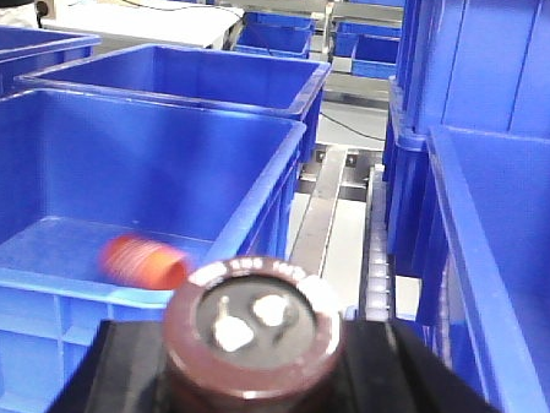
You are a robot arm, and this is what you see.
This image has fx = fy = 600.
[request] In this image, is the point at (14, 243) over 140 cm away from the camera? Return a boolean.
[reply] False
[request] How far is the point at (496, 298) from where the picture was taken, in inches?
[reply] The camera is 12.2 in from the point at (496, 298).
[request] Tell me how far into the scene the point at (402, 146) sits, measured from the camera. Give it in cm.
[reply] Estimated at 66.0 cm.
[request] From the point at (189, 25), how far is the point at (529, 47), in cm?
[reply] Looks like 146.7 cm.
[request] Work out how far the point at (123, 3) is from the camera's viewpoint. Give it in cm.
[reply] Estimated at 213.8 cm.
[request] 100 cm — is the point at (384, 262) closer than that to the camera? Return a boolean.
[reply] True
